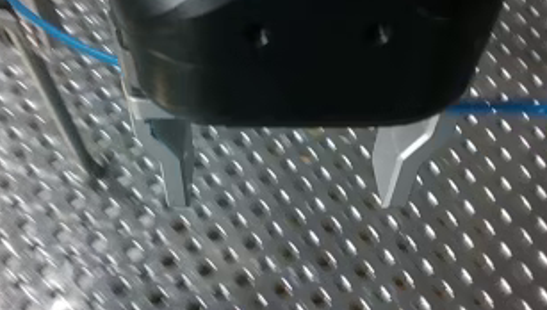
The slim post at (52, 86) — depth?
Roughly 0.242m
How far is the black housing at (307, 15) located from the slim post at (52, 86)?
Roughly 0.195m
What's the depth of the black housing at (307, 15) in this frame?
Roughly 0.078m
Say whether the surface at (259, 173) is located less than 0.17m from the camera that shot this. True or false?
False
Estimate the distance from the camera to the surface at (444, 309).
Roughly 0.281m
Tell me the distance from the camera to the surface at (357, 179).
Roughly 0.315m
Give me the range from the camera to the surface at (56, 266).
Roughly 0.277m
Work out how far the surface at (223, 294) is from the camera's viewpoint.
Roughly 0.277m
